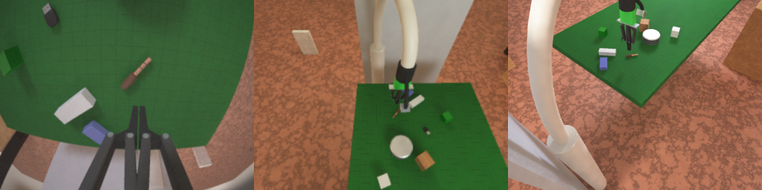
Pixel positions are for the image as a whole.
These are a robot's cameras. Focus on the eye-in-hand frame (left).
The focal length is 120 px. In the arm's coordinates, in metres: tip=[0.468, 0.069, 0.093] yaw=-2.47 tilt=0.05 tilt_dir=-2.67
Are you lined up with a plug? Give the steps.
Plug: at (135, 74)
Spot straight below the gripper: (137, 87)
Offset right in the picture: about -0.004 m
Offset up in the picture: about 0.022 m
Picture right, in the arm's axes = (cos(yaw), sin(yaw)) = (cos(-2.47), sin(-2.47)) = (-0.783, -0.622)
Picture up, in the arm's axes = (-sin(yaw), cos(yaw)) = (0.622, -0.783)
Move = offset right * picture right + offset up * picture up = -0.004 * (-0.783, -0.622) + 0.022 * (0.622, -0.783) = (0.017, -0.015) m
Goal = tip + move = (0.468, 0.069) + (0.017, -0.015) = (0.485, 0.054) m
Length of the move = sqrt(0.017^2 + (-0.015)^2) = 0.023 m
Lined up (within 0.02 m)? 0.023 >= 0.02, so no
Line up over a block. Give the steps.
Block: at (75, 106)
Spot straight below the gripper: (137, 87)
Offset right in the picture: about -0.091 m
Offset up in the picture: about -0.020 m
Picture right, in the arm's axes = (cos(yaw), sin(yaw)) = (cos(-2.47), sin(-2.47)) = (-0.783, -0.622)
Picture up, in the arm's axes = (-sin(yaw), cos(yaw)) = (0.622, -0.783)
Move = offset right * picture right + offset up * picture up = -0.091 * (-0.783, -0.622) + (-0.020) * (0.622, -0.783) = (0.059, 0.072) m
Goal = tip + move = (0.468, 0.069) + (0.059, 0.072) = (0.527, 0.141) m
Length of the move = sqrt(0.059^2 + 0.072^2) = 0.093 m
Already lined up (within 0.02 m)? 0.093 >= 0.02, so no
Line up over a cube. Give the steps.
Cube: at (10, 59)
Spot straight below the gripper: (137, 87)
Offset right in the picture: about -0.193 m
Offset up in the picture: about 0.067 m
Picture right, in the arm's axes = (cos(yaw), sin(yaw)) = (cos(-2.47), sin(-2.47)) = (-0.783, -0.622)
Picture up, in the arm's axes = (-sin(yaw), cos(yaw)) = (0.622, -0.783)
Move = offset right * picture right + offset up * picture up = -0.193 * (-0.783, -0.622) + 0.067 * (0.622, -0.783) = (0.193, 0.068) m
Goal = tip + move = (0.468, 0.069) + (0.193, 0.068) = (0.661, 0.137) m
Length of the move = sqrt(0.193^2 + 0.068^2) = 0.205 m
Already lined up (within 0.02 m)? 0.205 >= 0.02, so no
